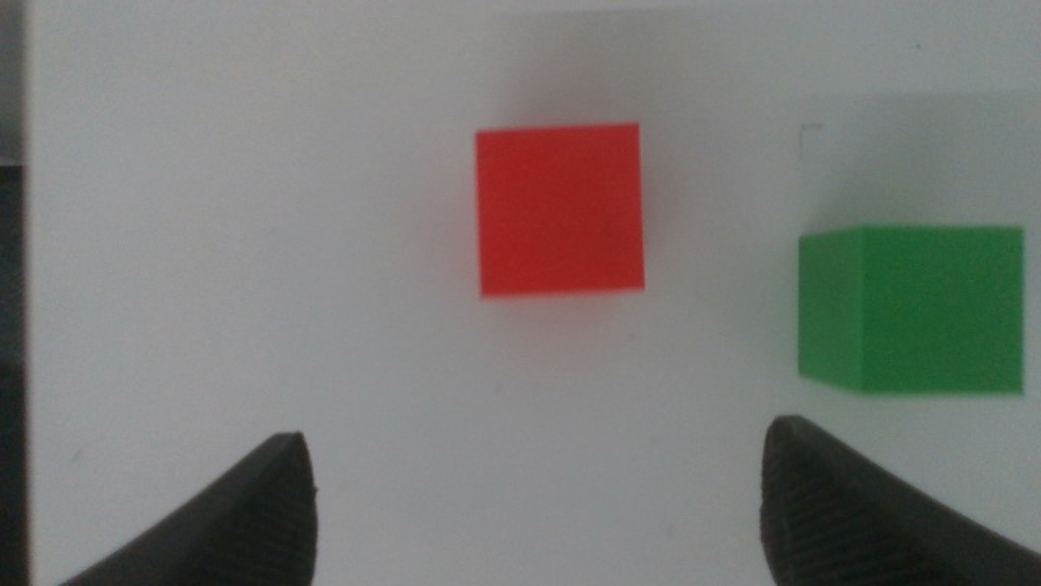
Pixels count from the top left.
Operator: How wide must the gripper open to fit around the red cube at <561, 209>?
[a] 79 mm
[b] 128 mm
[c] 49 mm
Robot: c
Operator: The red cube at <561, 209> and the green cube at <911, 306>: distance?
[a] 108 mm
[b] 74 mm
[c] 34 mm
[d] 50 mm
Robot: a
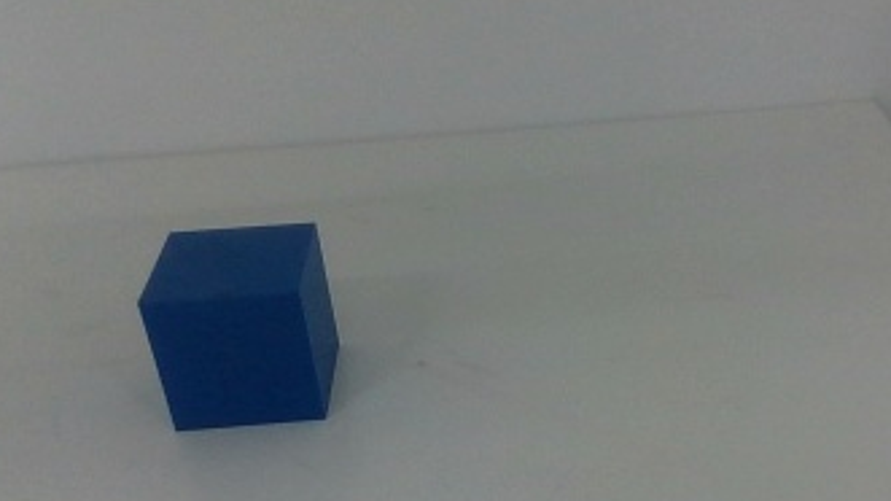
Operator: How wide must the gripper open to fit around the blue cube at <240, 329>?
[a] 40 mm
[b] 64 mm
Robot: b
